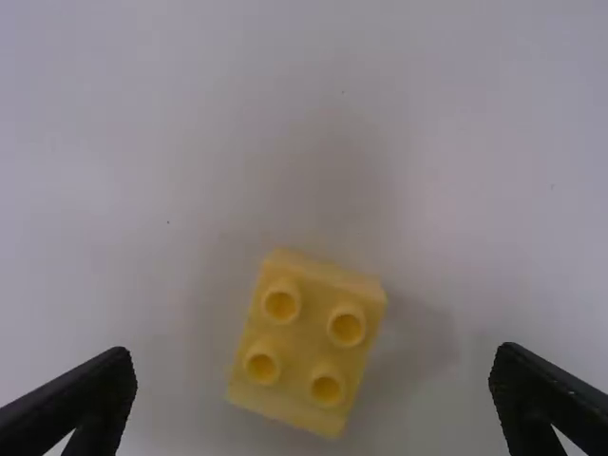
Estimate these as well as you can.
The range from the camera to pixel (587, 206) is 10.1 cm.
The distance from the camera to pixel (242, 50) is 10.4 cm.
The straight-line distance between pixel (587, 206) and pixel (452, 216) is 3.6 cm.
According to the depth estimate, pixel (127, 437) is 12.3 cm from the camera.
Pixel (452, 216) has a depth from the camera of 10.4 cm.
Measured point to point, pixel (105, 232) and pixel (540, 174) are 12.9 cm apart.
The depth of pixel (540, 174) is 10.1 cm.
